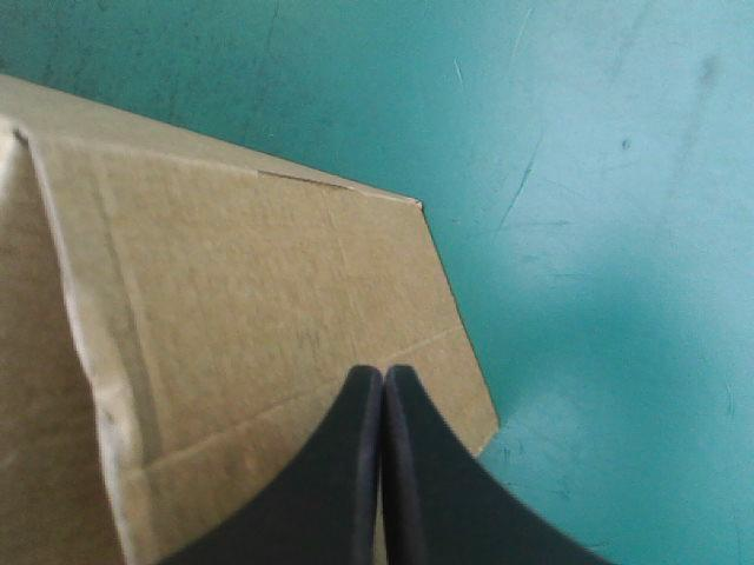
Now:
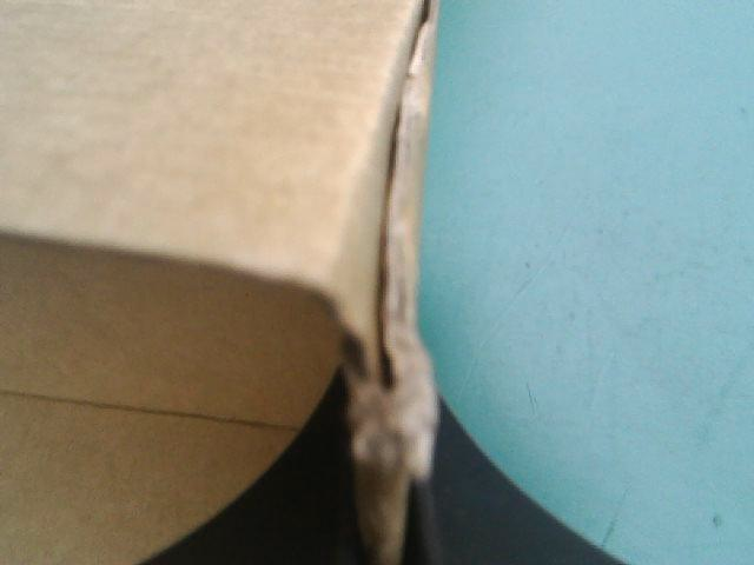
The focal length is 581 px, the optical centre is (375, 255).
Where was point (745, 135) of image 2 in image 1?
out of view
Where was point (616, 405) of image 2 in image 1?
[533, 84]
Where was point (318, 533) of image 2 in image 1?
on the gripper
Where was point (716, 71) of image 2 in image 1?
out of view
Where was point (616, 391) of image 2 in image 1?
[533, 71]
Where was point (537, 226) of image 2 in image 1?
out of view
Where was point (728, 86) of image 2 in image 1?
out of view
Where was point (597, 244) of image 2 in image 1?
out of view
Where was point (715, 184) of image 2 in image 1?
out of view
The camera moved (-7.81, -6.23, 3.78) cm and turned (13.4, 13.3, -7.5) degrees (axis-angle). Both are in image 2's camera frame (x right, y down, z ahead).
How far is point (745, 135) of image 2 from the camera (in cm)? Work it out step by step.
Same point in image 1: out of view, so can't triangulate
Depth ≈ 23.7 cm
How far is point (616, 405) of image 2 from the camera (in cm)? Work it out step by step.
Same point in image 1: (533, 84)
Lens distortion: small
Without the rotation = (533, 84) rotated by (-13.4, -13.3, 7.5) degrees = (402, 240)
Shift in x = 402 - 616 = -214 px
Pixels from centre = 402 - 375 = 27 px
Depth = (focal length · move right - pixels from centre · move ahead) / shift = (581 · (-7.81) - 27 · 3.78) / (-214) = (-4537.61 - 102.06) / (-214) = -4639.67 / (-214) = 21.7 cm
